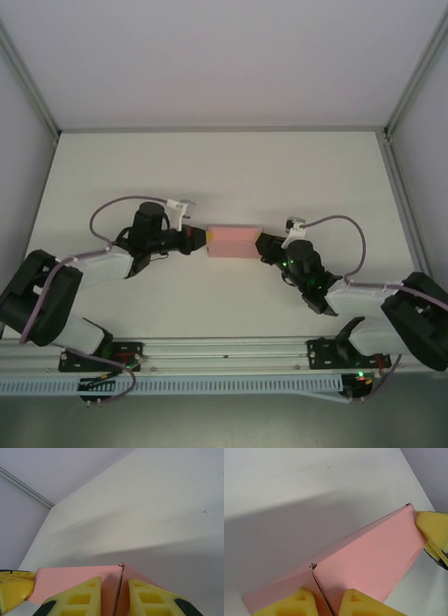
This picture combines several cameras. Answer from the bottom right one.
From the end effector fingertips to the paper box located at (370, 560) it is 31 mm.
